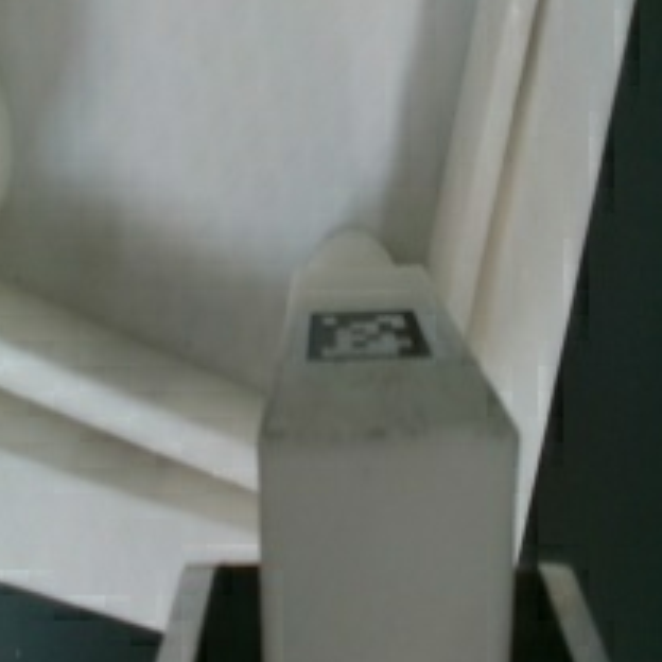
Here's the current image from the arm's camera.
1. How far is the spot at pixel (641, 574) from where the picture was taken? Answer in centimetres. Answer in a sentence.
In camera coordinates, the spot at pixel (641, 574) has a depth of 17.1 centimetres.
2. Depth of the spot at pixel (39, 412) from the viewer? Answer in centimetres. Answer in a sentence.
In camera coordinates, the spot at pixel (39, 412) has a depth of 12.6 centimetres.
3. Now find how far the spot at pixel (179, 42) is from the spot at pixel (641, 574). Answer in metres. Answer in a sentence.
The straight-line distance between the spot at pixel (641, 574) and the spot at pixel (179, 42) is 0.176 metres.
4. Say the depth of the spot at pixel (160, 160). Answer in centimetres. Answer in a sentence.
The camera is separated from the spot at pixel (160, 160) by 14.1 centimetres.
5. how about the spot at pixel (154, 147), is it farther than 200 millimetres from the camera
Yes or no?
no
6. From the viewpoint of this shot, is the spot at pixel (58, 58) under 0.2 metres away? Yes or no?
yes
